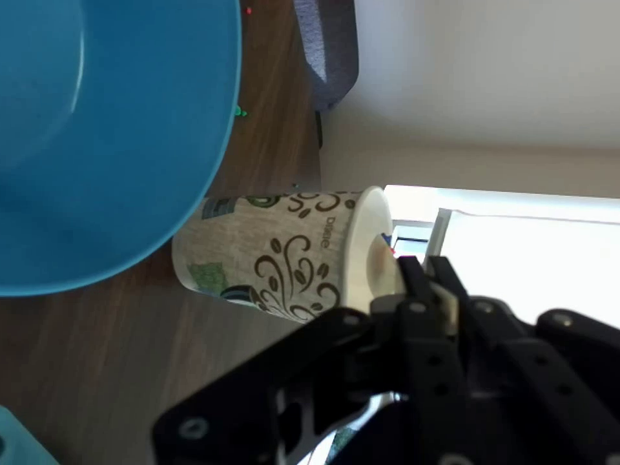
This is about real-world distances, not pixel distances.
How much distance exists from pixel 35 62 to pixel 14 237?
0.257 feet

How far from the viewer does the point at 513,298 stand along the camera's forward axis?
1177 millimetres

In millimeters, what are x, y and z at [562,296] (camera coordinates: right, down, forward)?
(626, 158, 1144)

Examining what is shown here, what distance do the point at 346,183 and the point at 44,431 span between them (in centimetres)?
143.9

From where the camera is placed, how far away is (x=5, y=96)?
0.590 ft

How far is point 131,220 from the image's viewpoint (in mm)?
176

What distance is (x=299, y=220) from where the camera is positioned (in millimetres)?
245

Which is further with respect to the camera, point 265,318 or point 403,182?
point 403,182

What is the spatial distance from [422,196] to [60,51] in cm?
132.5

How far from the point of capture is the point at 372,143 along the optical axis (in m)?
1.696

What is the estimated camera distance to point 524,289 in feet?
3.889

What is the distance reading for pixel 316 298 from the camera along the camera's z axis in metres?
0.236

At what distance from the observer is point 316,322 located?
0.118 meters

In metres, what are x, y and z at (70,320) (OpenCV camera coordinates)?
(-0.108, 0.040, 0.220)

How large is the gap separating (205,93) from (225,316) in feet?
0.588

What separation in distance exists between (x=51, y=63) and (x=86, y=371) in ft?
0.454

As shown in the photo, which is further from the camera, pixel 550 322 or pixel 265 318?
pixel 265 318

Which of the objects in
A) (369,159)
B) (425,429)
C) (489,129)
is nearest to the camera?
(425,429)

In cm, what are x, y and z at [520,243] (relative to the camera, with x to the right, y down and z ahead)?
(58.5, 3.0, 129.0)

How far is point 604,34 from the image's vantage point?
1224 millimetres

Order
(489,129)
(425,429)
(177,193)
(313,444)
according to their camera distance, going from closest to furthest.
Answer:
(425,429) → (313,444) → (177,193) → (489,129)

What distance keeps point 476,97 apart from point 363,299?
1386 mm

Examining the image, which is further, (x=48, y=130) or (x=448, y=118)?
(x=448, y=118)
